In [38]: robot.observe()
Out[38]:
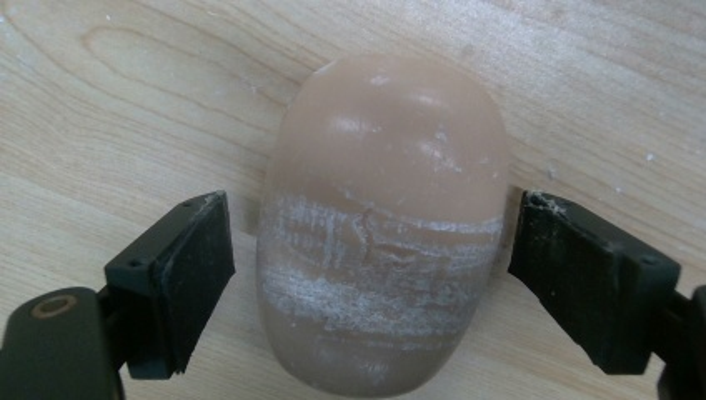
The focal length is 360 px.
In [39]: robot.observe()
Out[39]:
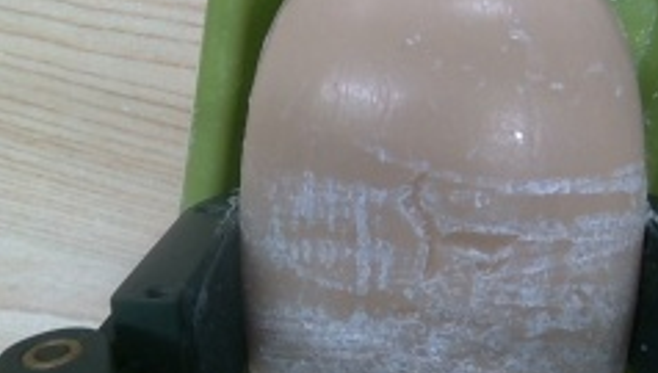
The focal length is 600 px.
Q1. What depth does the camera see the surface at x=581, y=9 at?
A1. roughly 72 millimetres

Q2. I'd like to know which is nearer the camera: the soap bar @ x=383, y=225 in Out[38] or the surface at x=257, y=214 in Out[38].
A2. the soap bar @ x=383, y=225 in Out[38]

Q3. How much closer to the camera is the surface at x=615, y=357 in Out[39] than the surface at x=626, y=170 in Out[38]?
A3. 20 millimetres

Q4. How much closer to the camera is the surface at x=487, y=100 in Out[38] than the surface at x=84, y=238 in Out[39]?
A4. 62 millimetres

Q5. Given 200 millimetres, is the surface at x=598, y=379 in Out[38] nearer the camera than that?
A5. yes

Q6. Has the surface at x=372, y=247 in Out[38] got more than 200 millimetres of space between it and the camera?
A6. no

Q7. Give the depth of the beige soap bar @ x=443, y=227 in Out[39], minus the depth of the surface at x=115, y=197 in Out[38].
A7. -41 millimetres

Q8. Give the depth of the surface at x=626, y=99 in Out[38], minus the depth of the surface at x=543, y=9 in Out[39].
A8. 22 millimetres

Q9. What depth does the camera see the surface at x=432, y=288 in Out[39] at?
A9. roughly 71 millimetres

